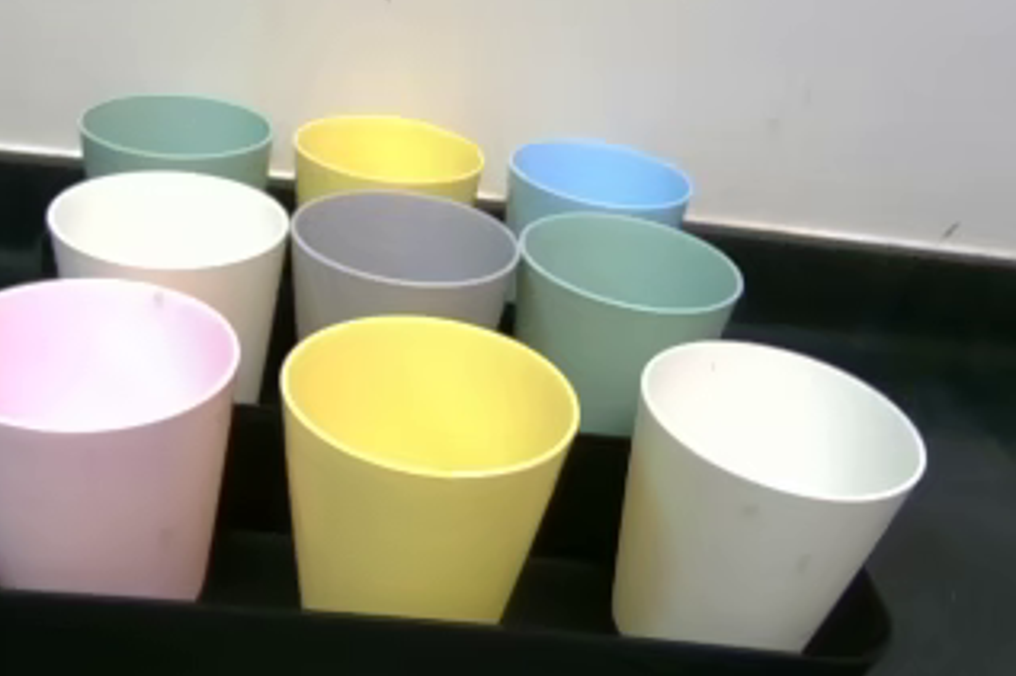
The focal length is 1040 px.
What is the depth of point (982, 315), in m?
0.566
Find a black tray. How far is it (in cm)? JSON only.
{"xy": [540, 674], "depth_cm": 27.8}
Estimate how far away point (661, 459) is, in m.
0.276
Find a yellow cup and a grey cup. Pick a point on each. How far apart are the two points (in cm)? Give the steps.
Yellow cup: pixel (434, 408), depth ≈ 30.8 cm
Grey cup: pixel (399, 251), depth ≈ 38.1 cm
Difference in the image plane ≈ 6.1 cm
Depth difference = 38.1 - 30.8 = 7.3 cm
Distance = √(difference in the image plane² + depth difference²) = √(6.1² + 7.3²) = 9.5 cm
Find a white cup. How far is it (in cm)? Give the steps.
Location: (777, 450)
Opposite edges: (754, 644), (790, 355)
Size in the image = √((790 - 754)² + (644 - 355)²) = 291 px
Physical size ≈ 8.8 cm
Distance = focal length × physical size / size in the image = 1040 × 8.8 / 291 = 31.5 cm
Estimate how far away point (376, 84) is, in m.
0.512
